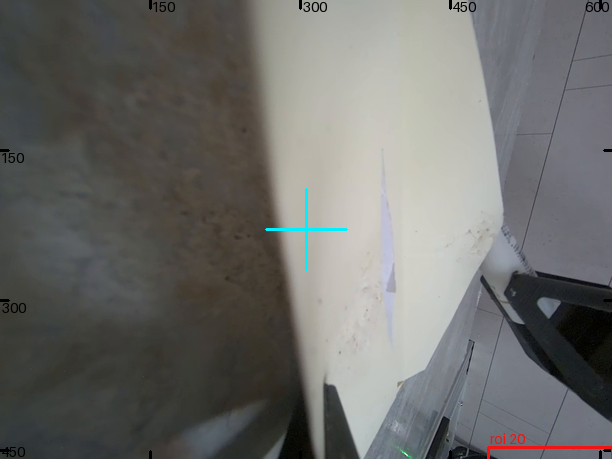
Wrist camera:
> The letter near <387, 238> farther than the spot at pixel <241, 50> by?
Estimated 5.5 cm.
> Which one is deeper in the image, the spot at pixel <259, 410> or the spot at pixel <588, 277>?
The spot at pixel <588, 277>, by depth.
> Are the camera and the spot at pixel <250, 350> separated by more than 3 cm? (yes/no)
yes
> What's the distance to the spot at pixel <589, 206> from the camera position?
42.2 cm.
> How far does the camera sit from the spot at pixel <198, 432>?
6.0 cm from the camera.
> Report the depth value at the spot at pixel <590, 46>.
Close to 39.7 cm.
